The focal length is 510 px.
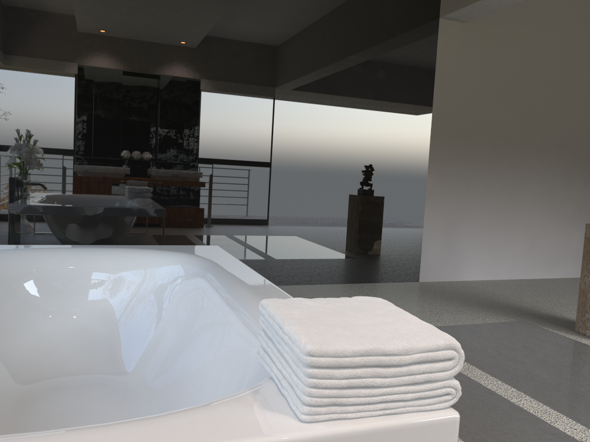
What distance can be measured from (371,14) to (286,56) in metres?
0.83

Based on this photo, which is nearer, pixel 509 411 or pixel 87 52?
pixel 509 411

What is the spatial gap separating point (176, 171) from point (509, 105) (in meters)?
3.13

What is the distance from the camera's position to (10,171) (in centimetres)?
336

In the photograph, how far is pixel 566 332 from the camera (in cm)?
324

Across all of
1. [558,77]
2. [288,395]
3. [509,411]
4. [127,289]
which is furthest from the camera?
[558,77]

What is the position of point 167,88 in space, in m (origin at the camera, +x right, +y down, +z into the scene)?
(-0.91, -0.91, 3.66)

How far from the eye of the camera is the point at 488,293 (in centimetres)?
428

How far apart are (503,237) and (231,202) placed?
269 cm

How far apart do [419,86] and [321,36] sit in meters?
0.98

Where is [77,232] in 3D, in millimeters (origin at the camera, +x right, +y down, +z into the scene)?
(-1507, 117, 3539)

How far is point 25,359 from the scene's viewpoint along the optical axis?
2.05 m

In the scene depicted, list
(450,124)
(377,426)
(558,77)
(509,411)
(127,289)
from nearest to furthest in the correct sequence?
(377,426)
(509,411)
(127,289)
(450,124)
(558,77)

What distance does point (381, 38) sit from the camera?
4224mm

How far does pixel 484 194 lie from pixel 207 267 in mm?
3388

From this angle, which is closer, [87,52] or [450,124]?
[87,52]

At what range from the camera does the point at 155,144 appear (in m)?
3.67

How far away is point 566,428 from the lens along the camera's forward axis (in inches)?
76.1

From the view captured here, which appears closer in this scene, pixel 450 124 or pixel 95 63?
pixel 95 63

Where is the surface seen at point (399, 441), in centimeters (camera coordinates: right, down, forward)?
(17, 37, 85)

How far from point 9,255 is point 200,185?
68.9 inches

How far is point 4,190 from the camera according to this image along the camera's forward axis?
3.36m

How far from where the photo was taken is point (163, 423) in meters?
0.79
